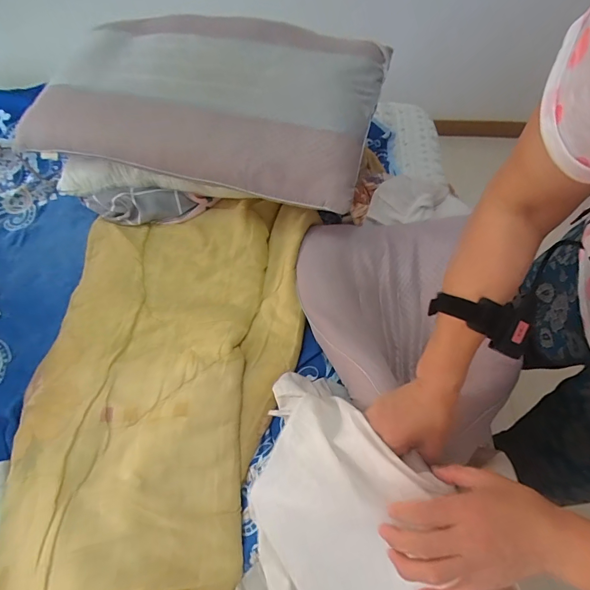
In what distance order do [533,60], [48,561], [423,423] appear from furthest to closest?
[533,60] → [48,561] → [423,423]

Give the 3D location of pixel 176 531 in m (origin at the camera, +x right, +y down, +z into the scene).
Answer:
(-0.167, 0.335, 0.532)

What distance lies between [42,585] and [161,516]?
0.152 metres

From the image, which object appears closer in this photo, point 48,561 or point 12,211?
point 48,561

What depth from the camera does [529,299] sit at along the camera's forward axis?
406 mm

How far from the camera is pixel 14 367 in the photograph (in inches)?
27.79

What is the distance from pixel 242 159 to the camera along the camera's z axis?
0.618 meters

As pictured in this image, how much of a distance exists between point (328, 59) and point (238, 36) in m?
0.216

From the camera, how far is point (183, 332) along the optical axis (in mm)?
686

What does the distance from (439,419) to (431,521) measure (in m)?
0.106

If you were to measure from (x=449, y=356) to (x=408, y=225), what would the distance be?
17.13 inches

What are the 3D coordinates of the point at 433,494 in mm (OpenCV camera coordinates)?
(140, 201, 373)

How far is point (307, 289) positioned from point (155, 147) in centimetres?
38.2

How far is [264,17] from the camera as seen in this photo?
73.1cm

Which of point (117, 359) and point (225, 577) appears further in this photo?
point (117, 359)

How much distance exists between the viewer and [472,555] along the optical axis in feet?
1.018

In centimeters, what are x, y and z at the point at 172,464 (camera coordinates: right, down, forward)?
(-18.4, 25.4, 56.5)

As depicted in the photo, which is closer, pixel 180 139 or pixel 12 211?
pixel 180 139

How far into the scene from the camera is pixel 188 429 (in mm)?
587

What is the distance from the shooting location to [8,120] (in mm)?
1004

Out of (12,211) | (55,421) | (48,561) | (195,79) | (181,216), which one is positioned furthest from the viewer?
(12,211)

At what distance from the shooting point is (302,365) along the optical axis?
2.306 feet

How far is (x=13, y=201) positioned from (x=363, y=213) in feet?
2.612
